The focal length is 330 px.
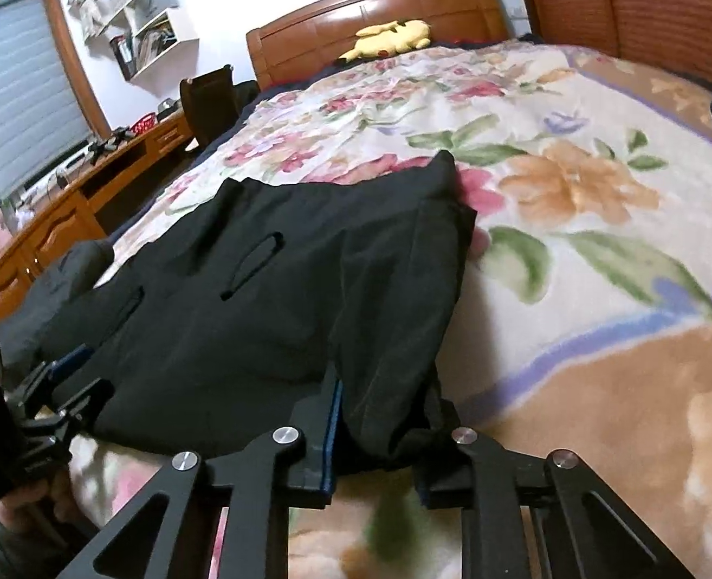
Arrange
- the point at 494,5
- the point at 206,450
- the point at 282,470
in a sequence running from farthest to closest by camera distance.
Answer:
the point at 494,5, the point at 206,450, the point at 282,470

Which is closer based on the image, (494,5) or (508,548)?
(508,548)

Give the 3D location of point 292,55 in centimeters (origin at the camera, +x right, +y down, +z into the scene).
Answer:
(-33.8, -117.2, 143.3)

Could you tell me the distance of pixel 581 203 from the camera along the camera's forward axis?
0.184 metres

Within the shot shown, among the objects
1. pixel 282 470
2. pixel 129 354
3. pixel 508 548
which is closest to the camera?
pixel 508 548

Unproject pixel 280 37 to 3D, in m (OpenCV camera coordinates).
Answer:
(-0.407, -1.280, 1.395)

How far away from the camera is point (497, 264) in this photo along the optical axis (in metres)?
0.171

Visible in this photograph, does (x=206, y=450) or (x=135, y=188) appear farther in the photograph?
(x=135, y=188)

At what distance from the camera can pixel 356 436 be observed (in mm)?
90

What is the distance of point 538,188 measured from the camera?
0.694 ft

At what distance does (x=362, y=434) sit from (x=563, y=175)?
0.777 feet

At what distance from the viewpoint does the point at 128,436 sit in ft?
0.579

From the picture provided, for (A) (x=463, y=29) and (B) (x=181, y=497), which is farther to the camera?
(A) (x=463, y=29)

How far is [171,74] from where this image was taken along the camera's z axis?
1582 mm

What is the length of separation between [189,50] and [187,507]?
87.38 inches

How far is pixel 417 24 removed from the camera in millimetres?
1200

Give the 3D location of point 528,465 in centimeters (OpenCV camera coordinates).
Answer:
(4.0, 4.3, 6.7)

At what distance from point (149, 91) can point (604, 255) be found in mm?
2429

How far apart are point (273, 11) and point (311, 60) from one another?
401 mm

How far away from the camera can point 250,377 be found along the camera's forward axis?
180 mm

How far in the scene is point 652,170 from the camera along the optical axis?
7.36 inches

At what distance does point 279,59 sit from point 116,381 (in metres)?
1.766

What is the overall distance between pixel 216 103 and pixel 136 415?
145.3 centimetres
